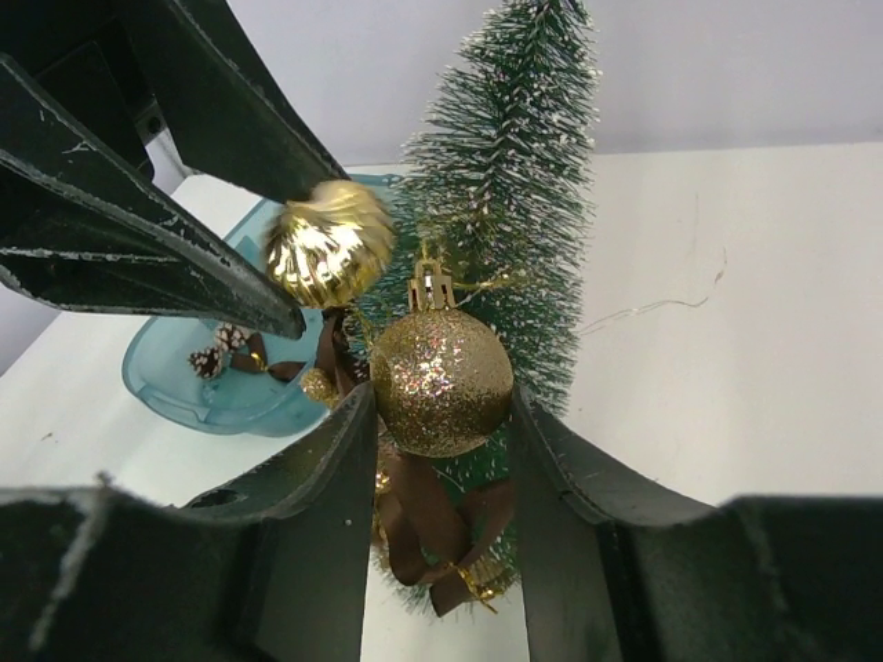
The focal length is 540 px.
If the picture loses rows of pixels from its bottom, does the tree outlast the glittery gold ball? Answer: yes
If the tree and the glittery gold ball were slid sideways until both sat on one line of sight from the camera, which would block the view of the other, the glittery gold ball or the tree? Answer: the glittery gold ball
Is it true that the glittery gold ball is closer to the camera than the tree? Answer: yes
